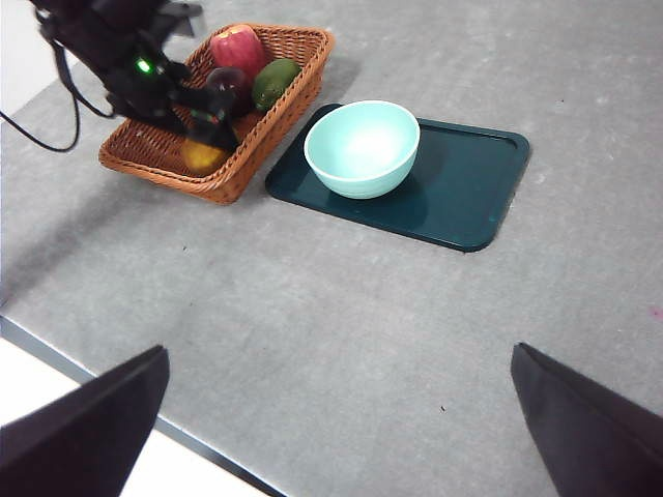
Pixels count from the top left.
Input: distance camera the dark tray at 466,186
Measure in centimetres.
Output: About 48.6 centimetres
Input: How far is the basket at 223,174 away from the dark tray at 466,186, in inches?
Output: About 10.0 inches
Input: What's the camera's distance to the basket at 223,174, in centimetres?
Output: About 48.5 centimetres
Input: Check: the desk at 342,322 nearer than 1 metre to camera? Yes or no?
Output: Yes
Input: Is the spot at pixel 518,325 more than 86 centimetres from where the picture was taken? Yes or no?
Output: No
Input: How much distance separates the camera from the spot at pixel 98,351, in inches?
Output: About 18.1 inches
